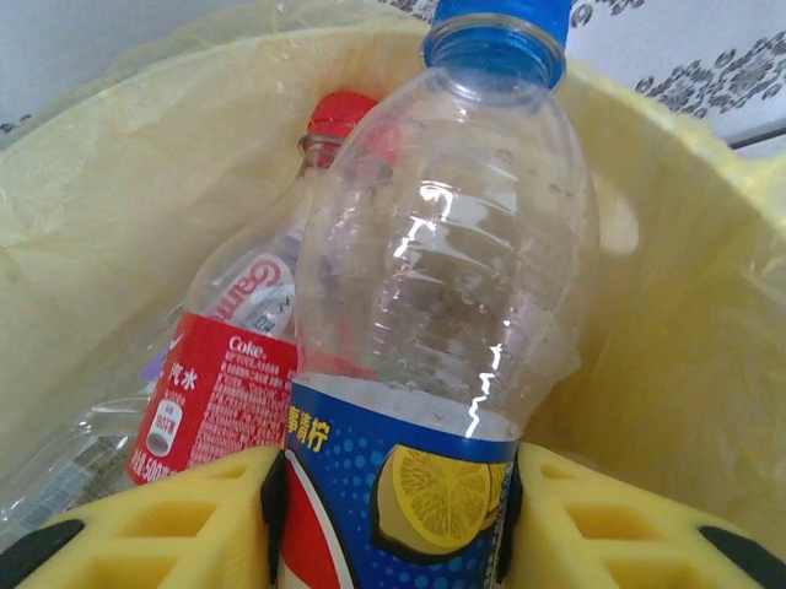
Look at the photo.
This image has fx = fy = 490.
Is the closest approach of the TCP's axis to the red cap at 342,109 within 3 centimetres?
nope

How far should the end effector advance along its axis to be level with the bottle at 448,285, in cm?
It's 1 centimetre.

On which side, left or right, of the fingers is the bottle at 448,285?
The answer is right.

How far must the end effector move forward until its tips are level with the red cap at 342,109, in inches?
I'd say 4 inches.

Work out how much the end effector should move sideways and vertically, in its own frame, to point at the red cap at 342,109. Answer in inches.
Shift 1 inch left and 2 inches up.

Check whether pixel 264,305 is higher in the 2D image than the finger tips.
Yep.

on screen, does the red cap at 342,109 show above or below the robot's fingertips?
The red cap at 342,109 appears above the robot's fingertips in the picture.

